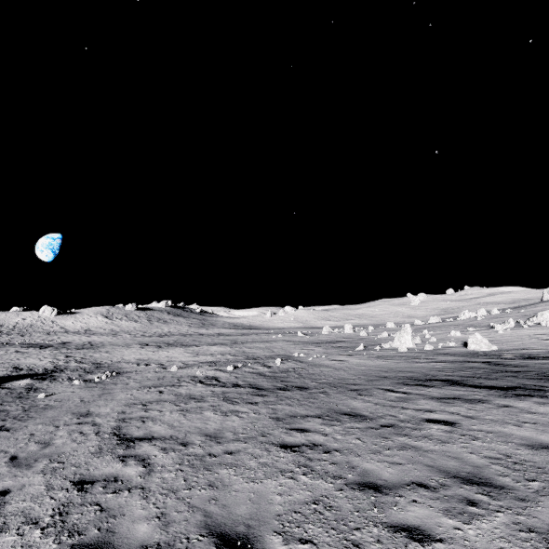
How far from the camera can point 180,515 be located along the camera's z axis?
4.57 meters

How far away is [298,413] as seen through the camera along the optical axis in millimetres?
9326

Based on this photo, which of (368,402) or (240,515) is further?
(368,402)

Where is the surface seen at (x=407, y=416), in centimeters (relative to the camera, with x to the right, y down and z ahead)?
(379, 410, 864)

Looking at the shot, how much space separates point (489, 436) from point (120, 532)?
7.64m

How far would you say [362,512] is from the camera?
14.7 ft

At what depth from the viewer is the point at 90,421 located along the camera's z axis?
9.49 metres

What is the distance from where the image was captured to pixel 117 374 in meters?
19.4

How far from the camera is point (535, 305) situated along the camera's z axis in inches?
1916

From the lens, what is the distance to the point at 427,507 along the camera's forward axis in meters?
4.54

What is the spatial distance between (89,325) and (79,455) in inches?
2751

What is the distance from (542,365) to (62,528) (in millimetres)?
20308

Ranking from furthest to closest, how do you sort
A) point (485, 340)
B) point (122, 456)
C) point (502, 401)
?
point (485, 340) → point (502, 401) → point (122, 456)

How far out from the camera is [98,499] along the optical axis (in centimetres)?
512

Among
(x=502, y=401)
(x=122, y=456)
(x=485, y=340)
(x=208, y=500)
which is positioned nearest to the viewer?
(x=208, y=500)

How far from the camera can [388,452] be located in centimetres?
640

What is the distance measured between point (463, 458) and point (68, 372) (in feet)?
78.2

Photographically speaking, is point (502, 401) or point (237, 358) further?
point (237, 358)

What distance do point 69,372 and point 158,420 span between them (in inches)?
634

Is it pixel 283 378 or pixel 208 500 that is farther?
pixel 283 378

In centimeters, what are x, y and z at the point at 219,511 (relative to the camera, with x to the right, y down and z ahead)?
(-86, 366, 465)

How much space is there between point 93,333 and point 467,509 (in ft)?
211

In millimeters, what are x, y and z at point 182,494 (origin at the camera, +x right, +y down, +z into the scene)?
(-1569, 3781, 5149)
